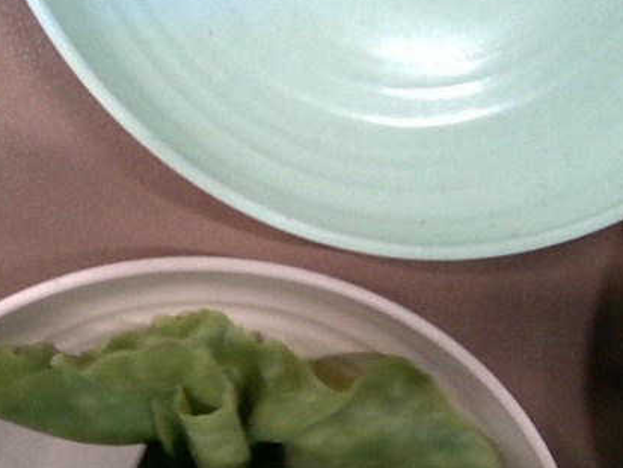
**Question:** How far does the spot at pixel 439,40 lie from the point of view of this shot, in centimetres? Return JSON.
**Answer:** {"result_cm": 14.7}

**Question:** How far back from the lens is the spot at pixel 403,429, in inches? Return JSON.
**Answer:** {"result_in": 5.3}

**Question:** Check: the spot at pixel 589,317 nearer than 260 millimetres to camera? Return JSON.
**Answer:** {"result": true}

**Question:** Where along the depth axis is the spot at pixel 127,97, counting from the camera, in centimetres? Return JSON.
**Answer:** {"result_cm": 12.0}

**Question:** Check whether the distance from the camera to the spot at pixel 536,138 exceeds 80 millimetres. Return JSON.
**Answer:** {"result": true}

